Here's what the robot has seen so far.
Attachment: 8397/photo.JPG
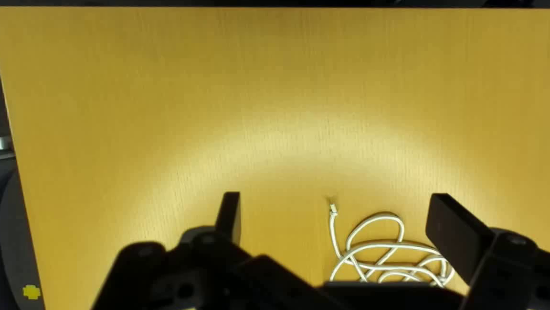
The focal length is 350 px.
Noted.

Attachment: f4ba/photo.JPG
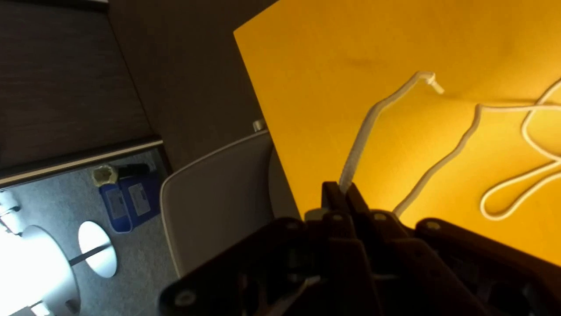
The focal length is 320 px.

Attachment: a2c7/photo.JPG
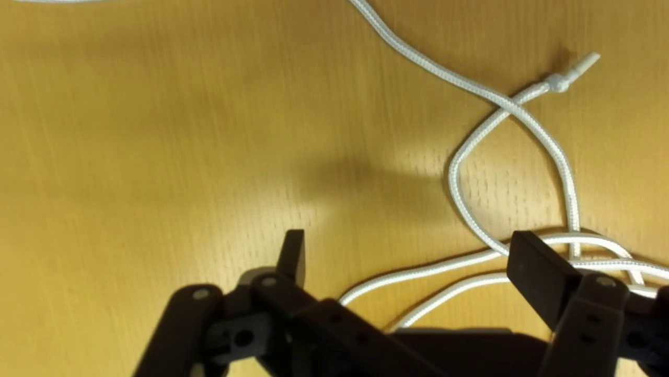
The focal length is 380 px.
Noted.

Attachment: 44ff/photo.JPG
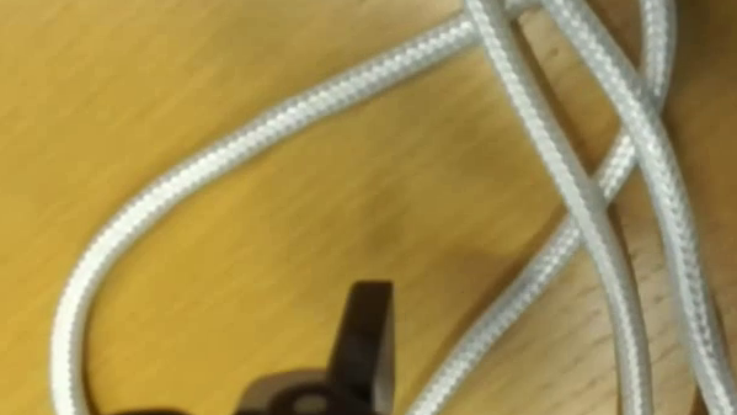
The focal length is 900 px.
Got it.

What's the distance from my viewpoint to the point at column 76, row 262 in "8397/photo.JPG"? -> roughly 55.5cm
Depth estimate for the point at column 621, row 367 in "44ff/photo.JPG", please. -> roughly 17.7cm
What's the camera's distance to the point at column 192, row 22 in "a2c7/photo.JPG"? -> roughly 22.1cm
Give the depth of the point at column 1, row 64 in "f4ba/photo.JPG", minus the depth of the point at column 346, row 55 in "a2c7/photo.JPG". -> 131.1cm
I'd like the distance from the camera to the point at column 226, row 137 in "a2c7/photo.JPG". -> roughly 23.3cm
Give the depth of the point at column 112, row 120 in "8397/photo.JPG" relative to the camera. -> roughly 48.7cm
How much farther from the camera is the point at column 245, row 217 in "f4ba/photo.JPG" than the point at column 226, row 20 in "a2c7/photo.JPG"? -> 48.3cm
